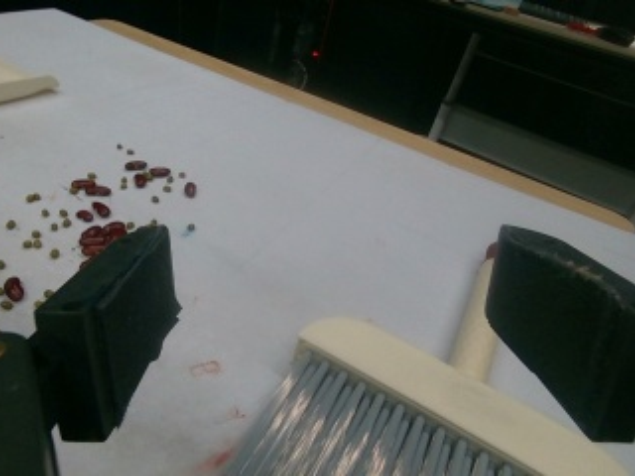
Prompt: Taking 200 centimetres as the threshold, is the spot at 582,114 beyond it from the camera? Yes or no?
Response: No

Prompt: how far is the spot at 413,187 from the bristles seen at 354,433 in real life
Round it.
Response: 27 centimetres

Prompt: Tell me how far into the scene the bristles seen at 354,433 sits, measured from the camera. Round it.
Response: 18 centimetres

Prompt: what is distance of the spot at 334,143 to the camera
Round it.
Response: 44 centimetres

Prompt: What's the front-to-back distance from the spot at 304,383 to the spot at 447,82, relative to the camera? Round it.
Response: 143 centimetres

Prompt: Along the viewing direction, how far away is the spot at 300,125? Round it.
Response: 46 centimetres

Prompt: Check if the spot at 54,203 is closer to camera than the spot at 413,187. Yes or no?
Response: Yes

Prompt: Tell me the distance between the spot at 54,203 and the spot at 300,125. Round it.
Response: 26 centimetres

